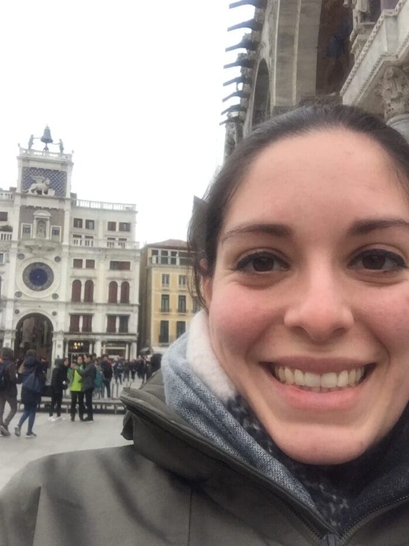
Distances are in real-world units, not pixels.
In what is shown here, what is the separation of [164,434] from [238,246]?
456 mm

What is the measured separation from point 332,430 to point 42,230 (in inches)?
1766

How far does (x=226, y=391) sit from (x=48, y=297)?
1686 inches

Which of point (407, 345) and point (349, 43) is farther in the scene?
point (349, 43)

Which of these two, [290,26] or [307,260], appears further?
[290,26]

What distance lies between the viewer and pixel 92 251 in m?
43.4

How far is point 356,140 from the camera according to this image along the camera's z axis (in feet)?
3.71

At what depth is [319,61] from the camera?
10.2 meters

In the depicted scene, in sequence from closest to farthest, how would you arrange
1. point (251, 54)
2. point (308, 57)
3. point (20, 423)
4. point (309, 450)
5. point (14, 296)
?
1. point (309, 450)
2. point (20, 423)
3. point (308, 57)
4. point (251, 54)
5. point (14, 296)

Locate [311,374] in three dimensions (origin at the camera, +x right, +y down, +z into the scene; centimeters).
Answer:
(23, 21, 100)

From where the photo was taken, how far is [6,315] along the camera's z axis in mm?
40246

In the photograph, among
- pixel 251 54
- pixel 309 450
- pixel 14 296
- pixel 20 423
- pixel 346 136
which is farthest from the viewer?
pixel 14 296

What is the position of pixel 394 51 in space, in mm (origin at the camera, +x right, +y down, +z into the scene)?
(2031, -2371, 5128)

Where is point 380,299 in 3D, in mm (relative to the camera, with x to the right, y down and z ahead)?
(365, 55, 986)

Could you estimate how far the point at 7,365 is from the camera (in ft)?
27.6

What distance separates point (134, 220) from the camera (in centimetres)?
4628

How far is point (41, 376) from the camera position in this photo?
943 centimetres

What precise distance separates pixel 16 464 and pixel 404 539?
627cm

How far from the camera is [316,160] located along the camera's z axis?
1.07 m

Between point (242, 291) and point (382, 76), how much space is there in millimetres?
5301

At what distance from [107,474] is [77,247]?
43.9 meters

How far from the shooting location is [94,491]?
3.45 ft

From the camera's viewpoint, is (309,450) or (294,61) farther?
(294,61)
